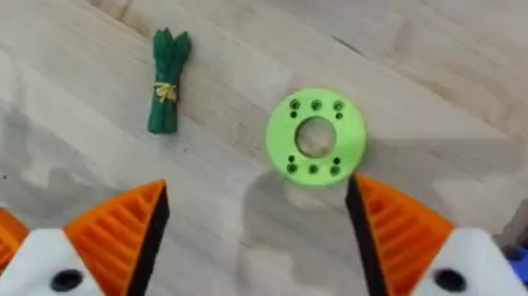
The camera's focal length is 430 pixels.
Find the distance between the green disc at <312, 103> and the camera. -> Around 38.6 cm.
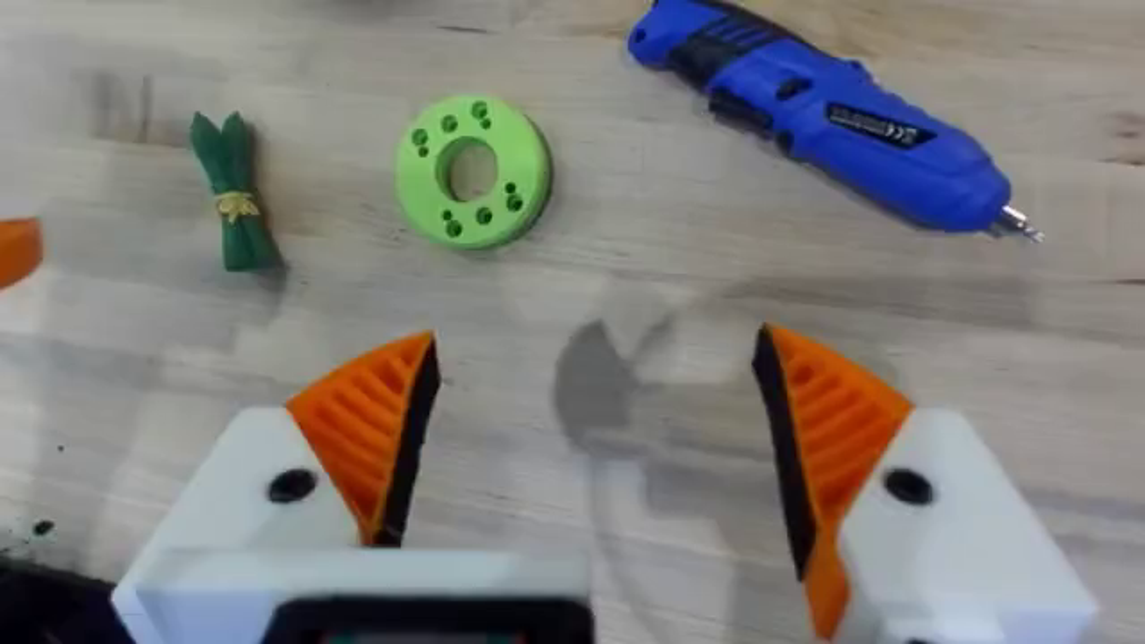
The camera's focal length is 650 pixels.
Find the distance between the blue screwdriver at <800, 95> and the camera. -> Around 32.4 cm.
